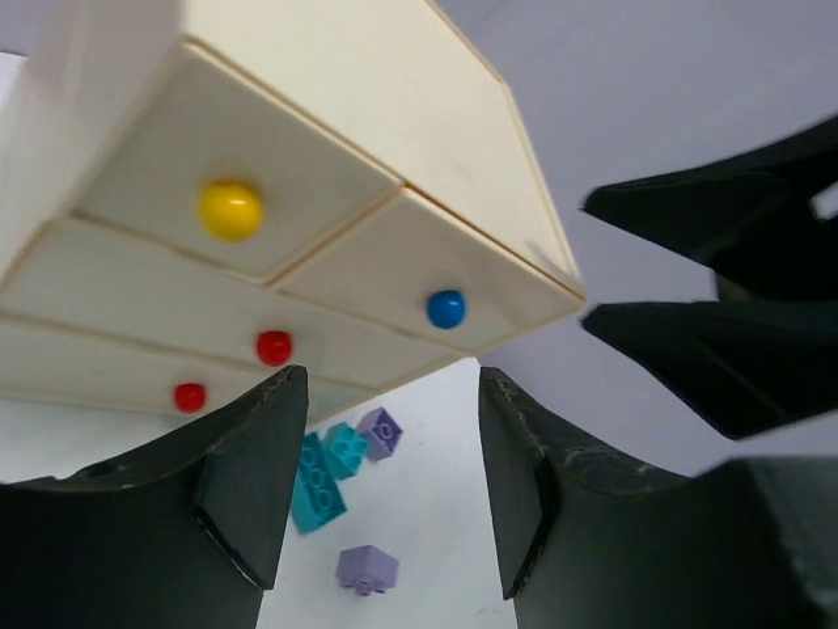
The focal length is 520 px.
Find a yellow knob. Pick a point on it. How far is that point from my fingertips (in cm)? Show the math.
Where the fingertips would meet: at (390, 377), depth ≈ 14.9 cm
Yellow knob: at (231, 206), depth ≈ 15.3 cm
Forward = object depth - fingertip depth = 15.3 - 14.9 = 0.4 cm
Right of the fingertips ≈ -4.8 cm
Down from the fingertips ≈ -5.0 cm
Straight-line distance = sqrt(forward^2 + right^2 + down^2) = sqrt(0.4^2 + (-4.8)^2 + (-5.0)^2) = 6.9 cm
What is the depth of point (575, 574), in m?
0.06
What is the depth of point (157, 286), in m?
0.20
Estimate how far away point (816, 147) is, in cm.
19.7
